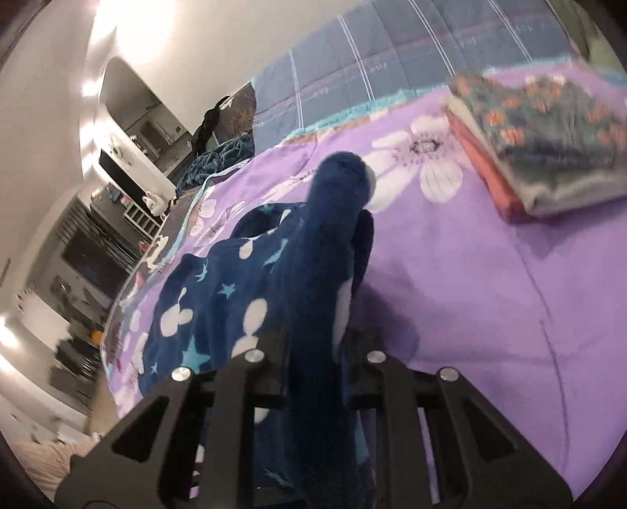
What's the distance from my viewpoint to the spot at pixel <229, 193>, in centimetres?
The depth is 82.0 centimetres.
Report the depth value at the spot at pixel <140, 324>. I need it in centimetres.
That's 56.7 centimetres.
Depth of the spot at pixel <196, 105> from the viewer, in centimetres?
I'd say 146.7 centimetres.
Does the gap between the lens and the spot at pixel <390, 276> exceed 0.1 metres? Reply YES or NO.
YES
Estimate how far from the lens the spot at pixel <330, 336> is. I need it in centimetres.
It's about 9.5 centimetres away.
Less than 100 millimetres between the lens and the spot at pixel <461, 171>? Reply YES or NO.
NO
